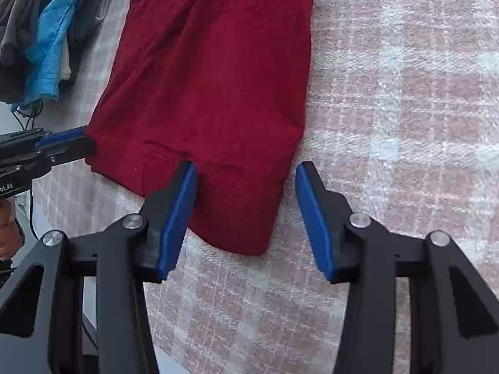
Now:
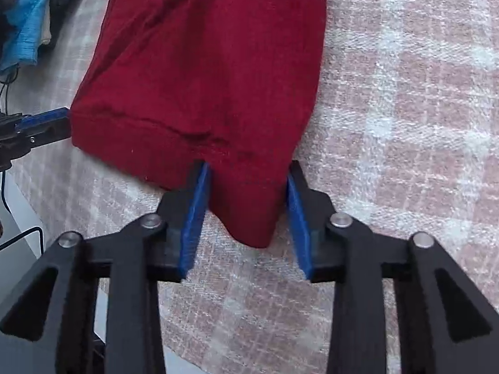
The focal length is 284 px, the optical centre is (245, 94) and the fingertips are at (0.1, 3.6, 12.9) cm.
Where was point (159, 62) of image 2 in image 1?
[162, 88]
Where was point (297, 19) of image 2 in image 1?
[284, 43]
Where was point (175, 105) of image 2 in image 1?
[176, 128]
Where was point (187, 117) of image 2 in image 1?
[187, 140]
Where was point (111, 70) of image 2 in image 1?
[119, 96]
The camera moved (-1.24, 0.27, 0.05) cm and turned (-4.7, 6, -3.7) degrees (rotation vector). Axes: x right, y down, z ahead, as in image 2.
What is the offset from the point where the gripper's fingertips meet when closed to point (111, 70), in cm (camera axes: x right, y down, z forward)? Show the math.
Match in image 1: (119, 96)
Lens distortion: too large to triangulate
Estimated depth ≈ 18.6 cm
Right of the camera ≈ -9.5 cm
Down from the camera ≈ -1.7 cm
Offset = (right, down, depth) - fingertips = (-9.5, -1.7, 18.6) - (0.1, 3.6, 12.9) = (-9.6, -5.3, 5.7) cm
Is that point where the fingertips would close? no
